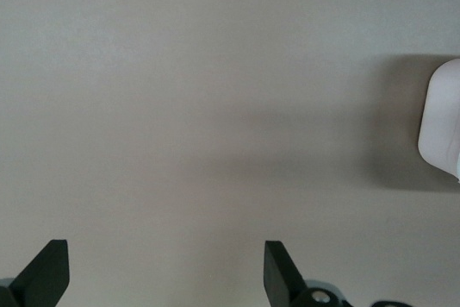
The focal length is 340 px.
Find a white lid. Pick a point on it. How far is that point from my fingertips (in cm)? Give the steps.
Where the fingertips would meet: pixel (166, 259), depth ≈ 16.4 cm
White lid: pixel (439, 129), depth ≈ 55.4 cm
Ahead = object depth - fingertip depth = 55.4 - 16.4 = 39.0 cm
Right of the fingertips ≈ 43.3 cm
Down from the fingertips ≈ -6.8 cm
Straight-line distance = √(ahead² + right² + down²) = √(39.0² + 43.3² + (-6.8)²) = 58.7 cm
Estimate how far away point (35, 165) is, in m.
0.63
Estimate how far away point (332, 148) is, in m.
0.63
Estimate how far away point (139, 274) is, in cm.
67.3
